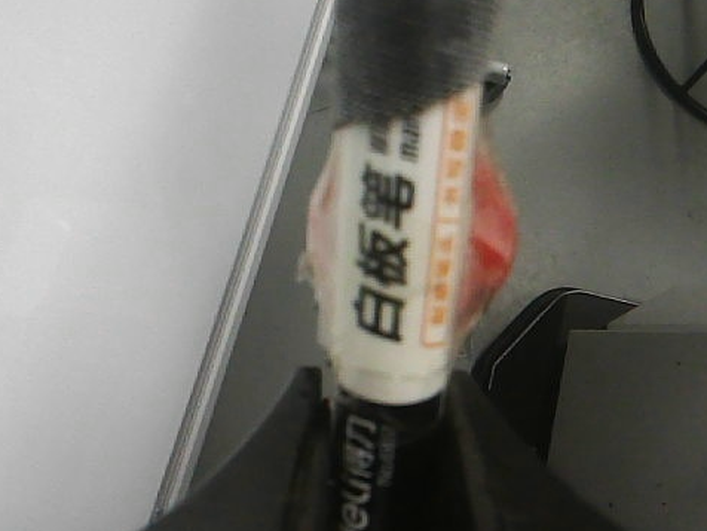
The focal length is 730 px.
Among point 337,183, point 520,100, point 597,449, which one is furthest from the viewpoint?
point 520,100

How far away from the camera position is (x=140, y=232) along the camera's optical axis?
1.153 feet

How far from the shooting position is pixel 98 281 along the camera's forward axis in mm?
337

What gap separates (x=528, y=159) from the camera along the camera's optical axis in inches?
47.70

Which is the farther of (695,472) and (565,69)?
(565,69)

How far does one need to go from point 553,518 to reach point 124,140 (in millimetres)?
306

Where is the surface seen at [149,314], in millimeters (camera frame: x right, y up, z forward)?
(-99, -24, 359)

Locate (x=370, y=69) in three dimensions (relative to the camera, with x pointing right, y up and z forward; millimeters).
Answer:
(2, 21, 77)

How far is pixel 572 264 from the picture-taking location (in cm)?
115.5

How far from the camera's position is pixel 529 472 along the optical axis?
0.278ft

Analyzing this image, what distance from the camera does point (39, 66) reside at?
305 mm

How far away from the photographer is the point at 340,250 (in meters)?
0.088

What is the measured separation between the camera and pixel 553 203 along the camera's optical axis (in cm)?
118.8

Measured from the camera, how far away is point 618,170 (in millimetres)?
1200

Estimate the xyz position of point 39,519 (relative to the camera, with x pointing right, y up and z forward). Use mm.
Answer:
(-136, -110, 326)

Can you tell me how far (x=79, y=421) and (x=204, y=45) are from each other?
0.626 feet

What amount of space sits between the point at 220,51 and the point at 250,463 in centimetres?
32.7

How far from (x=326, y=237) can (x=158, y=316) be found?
28.7 centimetres

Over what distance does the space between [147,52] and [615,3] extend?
1.159 m

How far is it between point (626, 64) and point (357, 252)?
1.307 metres

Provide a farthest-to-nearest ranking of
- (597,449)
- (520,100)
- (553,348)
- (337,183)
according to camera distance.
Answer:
(520,100) > (553,348) > (597,449) > (337,183)

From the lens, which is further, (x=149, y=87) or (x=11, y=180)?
(x=149, y=87)

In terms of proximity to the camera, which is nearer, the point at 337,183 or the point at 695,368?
the point at 337,183
